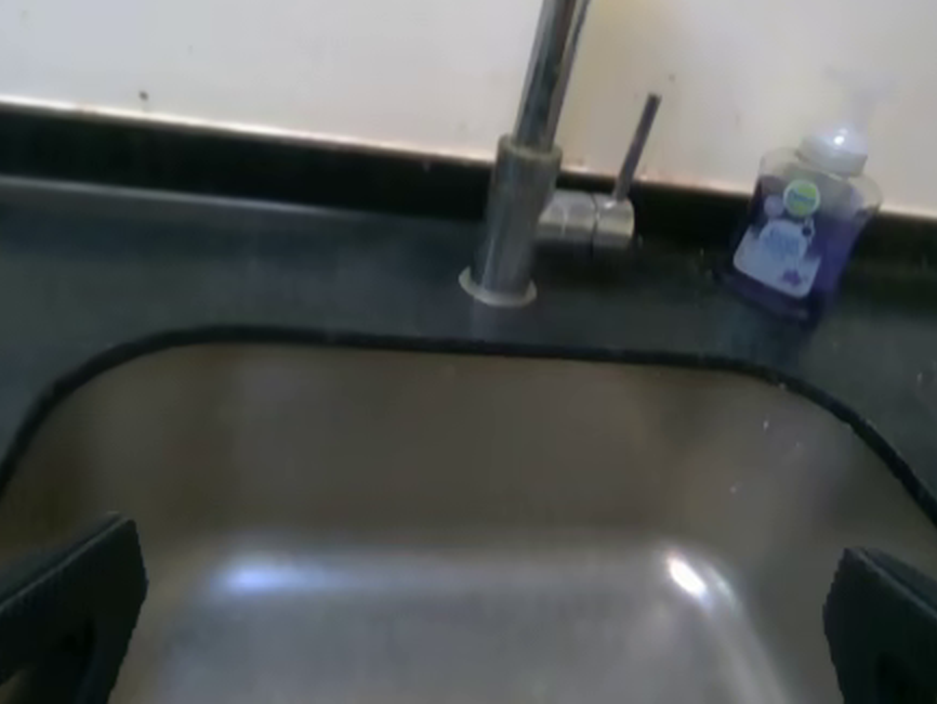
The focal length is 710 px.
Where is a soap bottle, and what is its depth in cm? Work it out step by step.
Location: (816, 202)
Endpoints: (763, 164), (869, 218)
Size in pixels = sqrt((869 - 763)**2 + (218 - 164)**2) = 119 px
Real size ~ 7.4 cm
Distance from the camera = focal length * real size / size in pixels = 710 * 7.4 / 119 = 44.2 cm
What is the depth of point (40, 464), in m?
0.29
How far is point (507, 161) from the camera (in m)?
0.38
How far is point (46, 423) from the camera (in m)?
0.29
